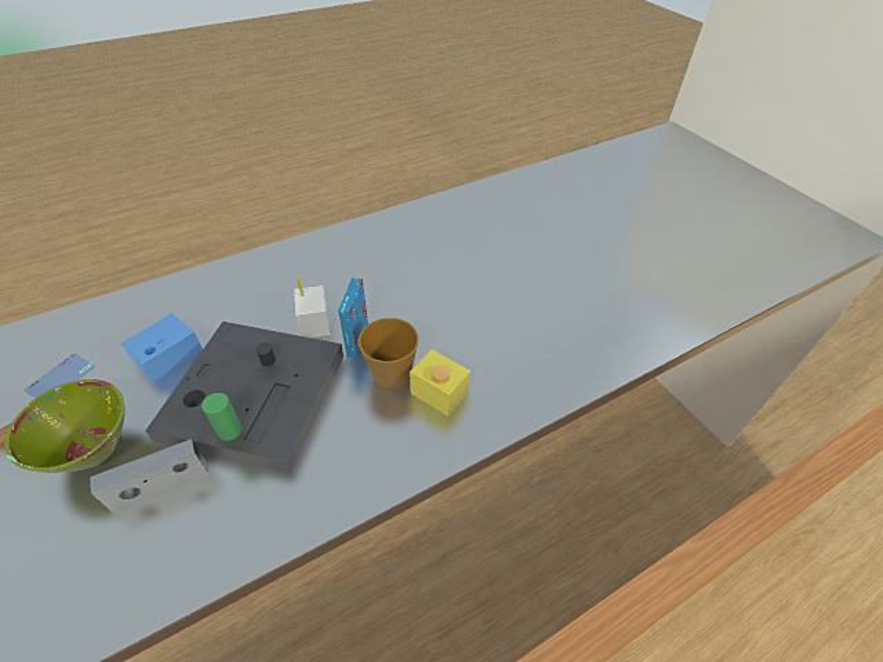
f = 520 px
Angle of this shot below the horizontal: 48 degrees
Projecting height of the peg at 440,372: 1.0 cm
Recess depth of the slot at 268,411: 0.6 cm
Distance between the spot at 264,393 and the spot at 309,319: 14.7 cm
